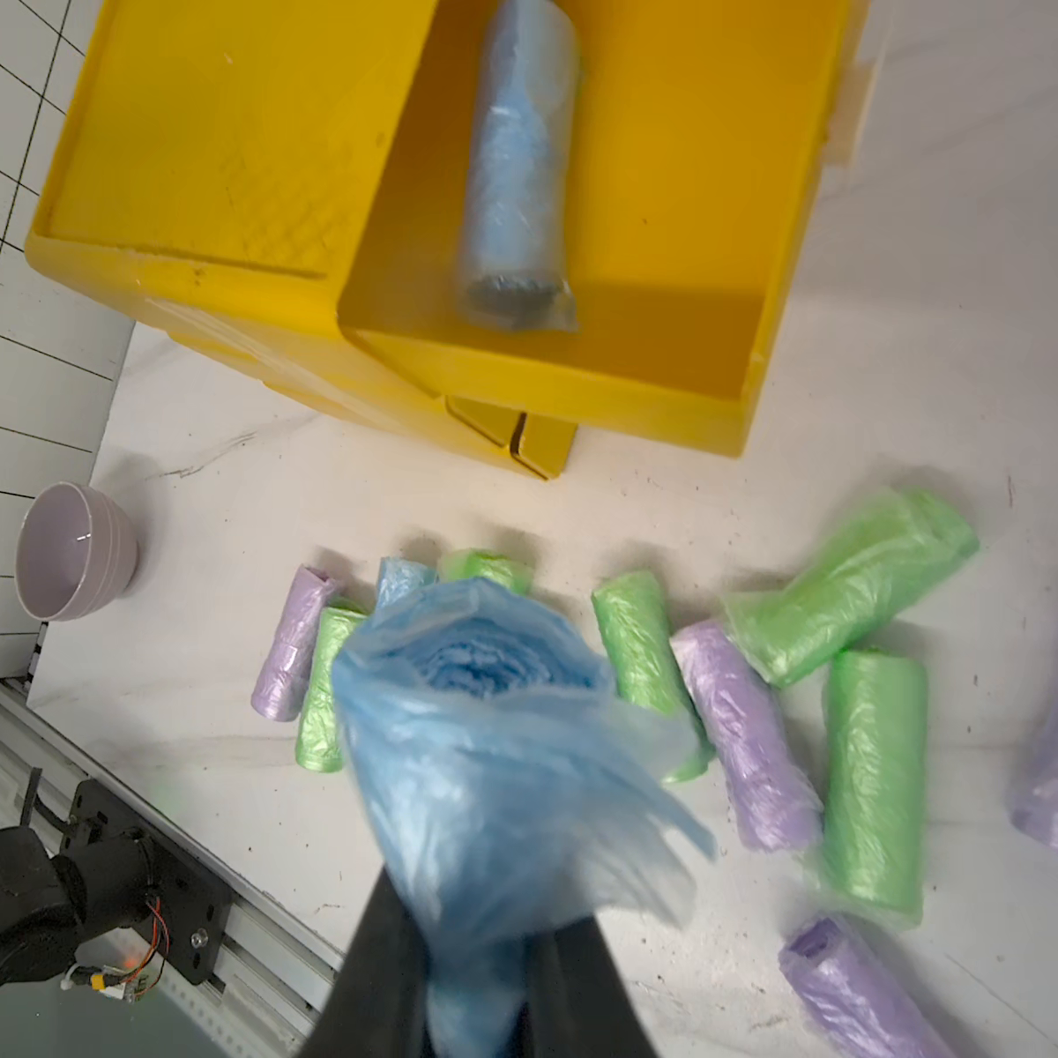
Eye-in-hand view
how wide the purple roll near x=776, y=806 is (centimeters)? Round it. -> 3 cm
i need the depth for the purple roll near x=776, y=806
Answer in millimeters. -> 277 mm
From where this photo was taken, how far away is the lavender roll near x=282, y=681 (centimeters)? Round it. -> 42 cm
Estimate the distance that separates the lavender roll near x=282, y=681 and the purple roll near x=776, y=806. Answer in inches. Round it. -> 12 in
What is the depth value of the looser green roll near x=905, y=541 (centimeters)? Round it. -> 27 cm
